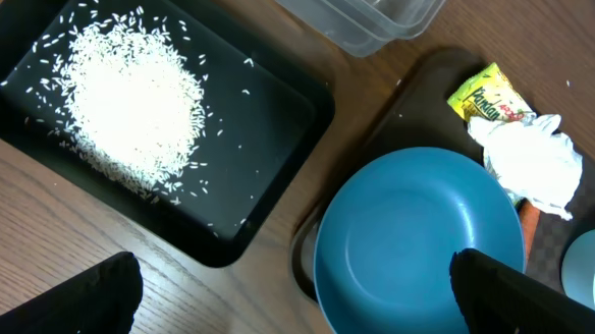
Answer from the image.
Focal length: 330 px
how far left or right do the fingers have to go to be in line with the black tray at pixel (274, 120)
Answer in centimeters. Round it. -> Maybe 2 cm left.
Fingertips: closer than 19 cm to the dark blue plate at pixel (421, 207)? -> no
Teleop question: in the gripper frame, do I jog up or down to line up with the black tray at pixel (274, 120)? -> To aim directly at the black tray at pixel (274, 120), the end effector must shift, in its own frame, down.
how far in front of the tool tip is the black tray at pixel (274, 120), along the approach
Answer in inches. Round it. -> Close to 9 in.
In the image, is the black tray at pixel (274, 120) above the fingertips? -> Yes.
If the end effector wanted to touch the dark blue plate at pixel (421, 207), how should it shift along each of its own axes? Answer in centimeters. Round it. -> Shift 13 cm right, 13 cm down and 21 cm forward.
